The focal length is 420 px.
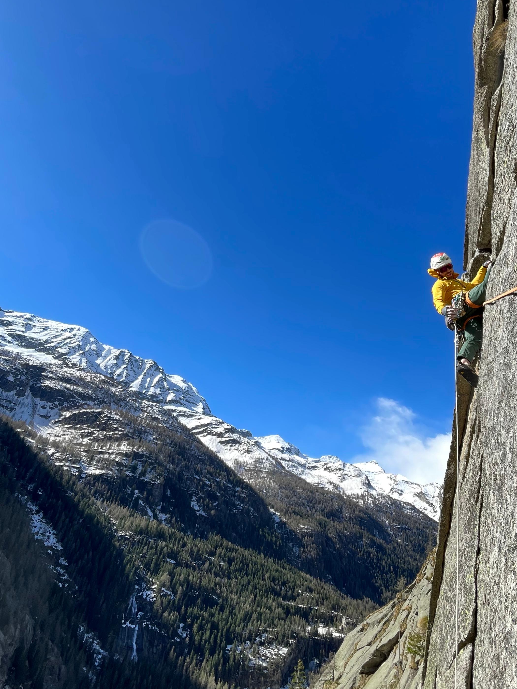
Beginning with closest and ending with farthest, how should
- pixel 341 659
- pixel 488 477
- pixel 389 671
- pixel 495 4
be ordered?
1. pixel 488 477
2. pixel 495 4
3. pixel 389 671
4. pixel 341 659

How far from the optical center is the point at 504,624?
429 cm

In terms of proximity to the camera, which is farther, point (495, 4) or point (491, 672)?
point (495, 4)

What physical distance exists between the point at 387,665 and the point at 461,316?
70.0 feet

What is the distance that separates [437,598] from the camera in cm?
886

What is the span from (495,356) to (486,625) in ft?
10.9

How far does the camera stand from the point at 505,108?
6902 mm

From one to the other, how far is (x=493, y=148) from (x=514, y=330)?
4762 mm

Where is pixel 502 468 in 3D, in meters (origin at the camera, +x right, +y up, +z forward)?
(2.94, -1.48, 4.92)

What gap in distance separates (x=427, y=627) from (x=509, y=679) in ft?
22.5

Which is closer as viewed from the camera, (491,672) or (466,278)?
(491,672)

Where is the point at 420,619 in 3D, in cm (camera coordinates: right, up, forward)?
(654, -1096, 1668)

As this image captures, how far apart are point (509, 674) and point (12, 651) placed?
349 feet

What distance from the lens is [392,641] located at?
22.4 meters

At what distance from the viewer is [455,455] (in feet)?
29.7

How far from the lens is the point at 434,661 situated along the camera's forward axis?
25.3 feet

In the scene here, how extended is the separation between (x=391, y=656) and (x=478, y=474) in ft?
69.3

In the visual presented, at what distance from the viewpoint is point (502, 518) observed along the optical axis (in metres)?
4.78

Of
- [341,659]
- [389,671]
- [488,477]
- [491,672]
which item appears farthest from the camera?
[341,659]

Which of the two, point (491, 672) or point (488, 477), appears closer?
point (491, 672)

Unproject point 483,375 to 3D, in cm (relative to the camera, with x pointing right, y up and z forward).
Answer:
(352, -47, 637)

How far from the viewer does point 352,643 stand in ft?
110

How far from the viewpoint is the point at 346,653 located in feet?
109
